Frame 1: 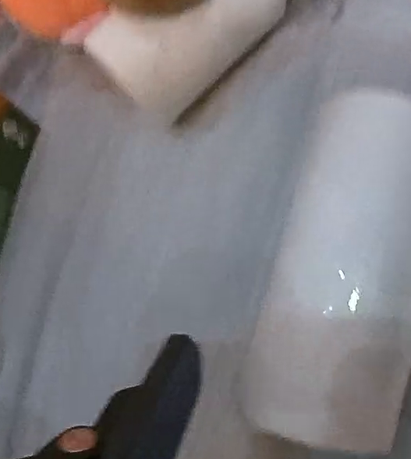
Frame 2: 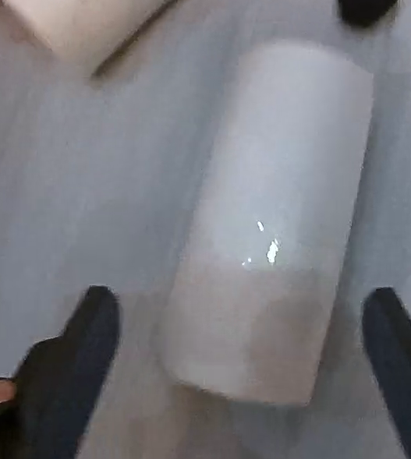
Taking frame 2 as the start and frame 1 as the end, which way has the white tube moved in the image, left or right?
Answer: Right.
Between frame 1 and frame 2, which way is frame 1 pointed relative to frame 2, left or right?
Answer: Left.
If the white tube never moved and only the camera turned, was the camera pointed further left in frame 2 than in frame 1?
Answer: No.
